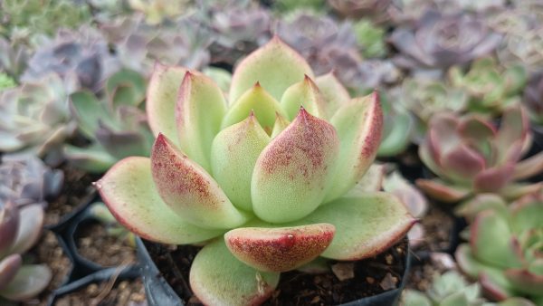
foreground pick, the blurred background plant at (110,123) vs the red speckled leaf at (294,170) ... The red speckled leaf.
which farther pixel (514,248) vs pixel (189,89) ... Pixel (514,248).
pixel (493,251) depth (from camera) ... 31.7 centimeters.
